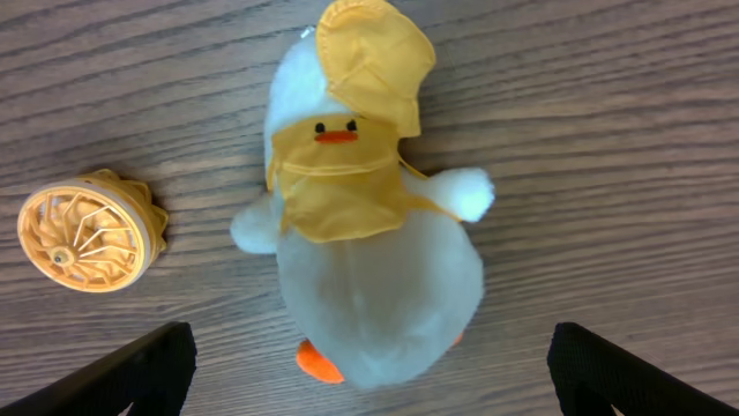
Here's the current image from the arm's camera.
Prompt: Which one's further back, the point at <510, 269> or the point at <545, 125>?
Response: the point at <510, 269>

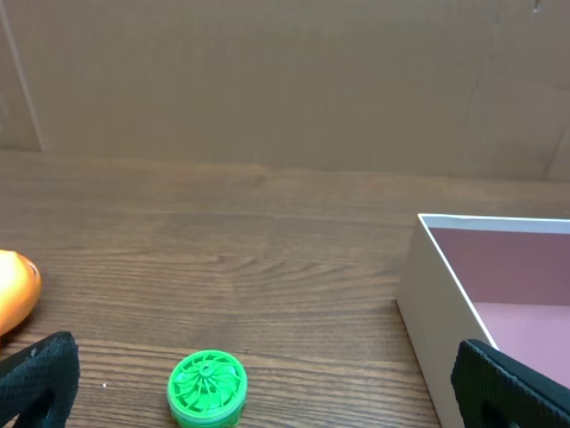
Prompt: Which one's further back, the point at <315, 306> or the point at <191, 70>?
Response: the point at <191, 70>

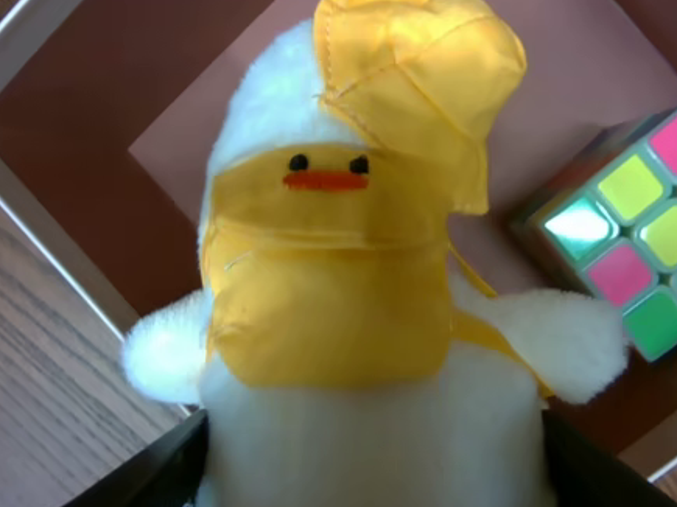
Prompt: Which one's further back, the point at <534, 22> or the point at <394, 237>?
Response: the point at <534, 22>

